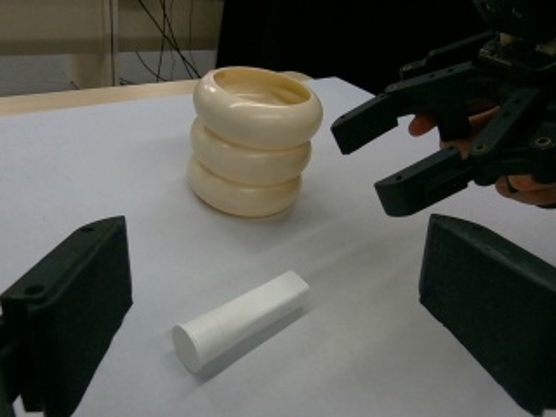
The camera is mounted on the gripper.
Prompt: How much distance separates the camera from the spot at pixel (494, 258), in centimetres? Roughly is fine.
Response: 8 centimetres.

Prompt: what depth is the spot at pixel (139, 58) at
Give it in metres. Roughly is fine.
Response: That's 1.69 metres.

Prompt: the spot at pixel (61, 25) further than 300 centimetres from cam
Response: Nope

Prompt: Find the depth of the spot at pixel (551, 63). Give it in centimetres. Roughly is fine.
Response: Approximately 19 centimetres.

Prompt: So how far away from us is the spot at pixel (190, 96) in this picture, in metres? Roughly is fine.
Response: It's about 0.51 metres away.

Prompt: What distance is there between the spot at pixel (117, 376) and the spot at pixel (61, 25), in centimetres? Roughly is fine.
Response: Around 167 centimetres, point to point.

